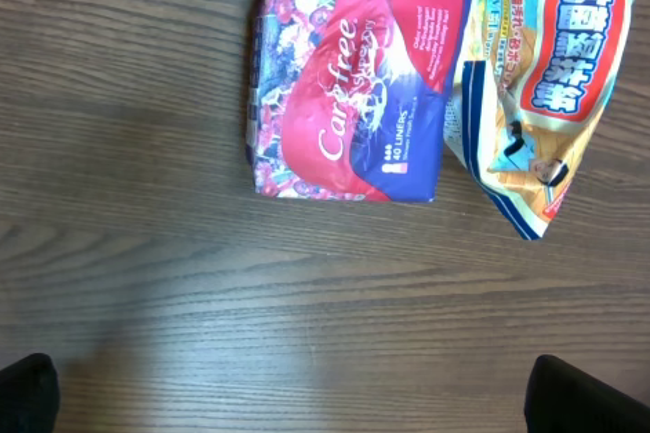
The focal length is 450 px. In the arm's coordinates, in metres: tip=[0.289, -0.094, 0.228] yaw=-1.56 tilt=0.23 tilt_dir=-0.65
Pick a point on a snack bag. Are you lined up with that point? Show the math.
Snack bag: pixel (545, 36)
Where the gripper would land: (236, 180)
Error right in the image ≈ 0.188 m
Error up in the image ≈ 0.095 m
Image right, in the arm's axes = (cos(yaw), sin(yaw)) = (cos(-1.56), sin(-1.56)) = (0.011, -1.000)
Image up, in the arm's axes = (-sin(yaw), cos(yaw)) = (1.000, 0.011)
Move = error right × image right + error up × image up = 0.188 × (0.011, -1.000) + 0.095 × (1.000, 0.011) = (0.097, -0.187) m
Goal = tip + move = (0.289, -0.094) + (0.097, -0.187) = (0.386, -0.281) m
Length of the move = √(0.097² + (-0.187)²) = 0.211 m
Lined up (within 0.02 m)? 0.211 ≥ 0.02, so no
